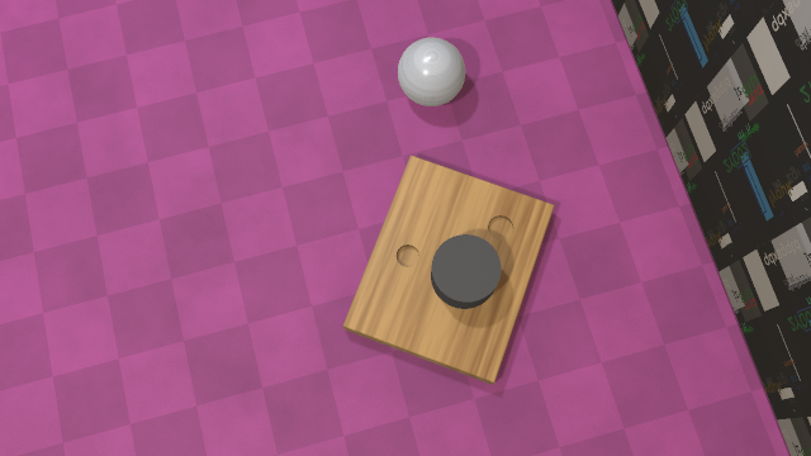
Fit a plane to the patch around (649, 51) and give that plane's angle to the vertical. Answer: 0°
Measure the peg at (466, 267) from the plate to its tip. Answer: 0.02 meters
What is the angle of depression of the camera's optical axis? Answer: 74°
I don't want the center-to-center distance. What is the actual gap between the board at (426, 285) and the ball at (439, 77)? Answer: 0.03 meters
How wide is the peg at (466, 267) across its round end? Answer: 0.04 meters
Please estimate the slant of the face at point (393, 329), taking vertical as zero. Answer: 90°
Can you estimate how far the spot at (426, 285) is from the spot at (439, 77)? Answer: 0.12 meters
